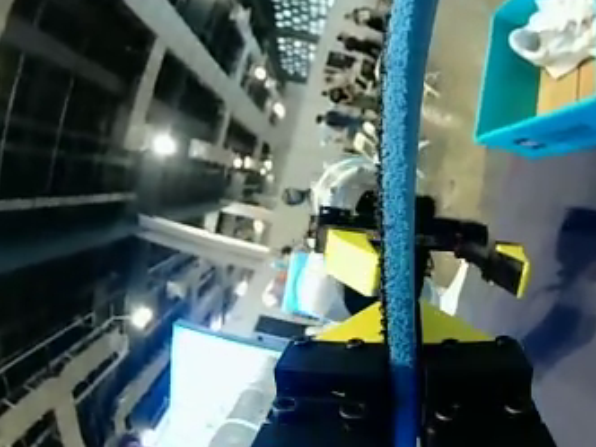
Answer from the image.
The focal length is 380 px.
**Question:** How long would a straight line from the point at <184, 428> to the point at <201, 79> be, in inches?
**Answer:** about 267.9 in

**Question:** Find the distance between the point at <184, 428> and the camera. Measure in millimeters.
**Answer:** about 2028 mm

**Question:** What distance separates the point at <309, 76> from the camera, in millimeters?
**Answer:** about 7126 mm

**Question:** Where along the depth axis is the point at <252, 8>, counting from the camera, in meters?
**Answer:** about 7.383 m

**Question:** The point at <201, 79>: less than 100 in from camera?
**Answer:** no

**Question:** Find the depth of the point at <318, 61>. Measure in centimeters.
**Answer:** about 692.9 cm

